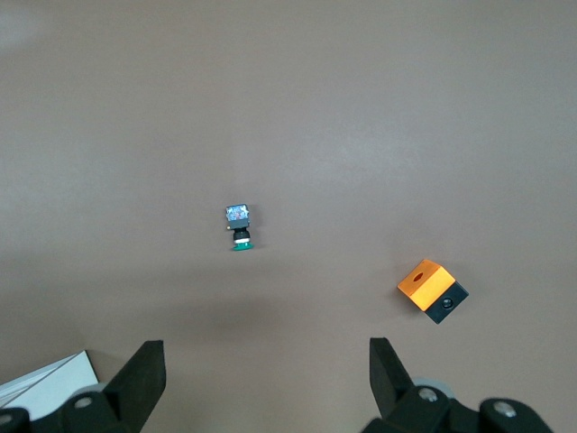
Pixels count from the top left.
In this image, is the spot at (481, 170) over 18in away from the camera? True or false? true
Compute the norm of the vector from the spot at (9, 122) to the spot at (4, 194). About 131mm, straight-line.
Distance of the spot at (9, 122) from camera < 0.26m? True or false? false
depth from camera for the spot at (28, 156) I'd estimate 628mm.
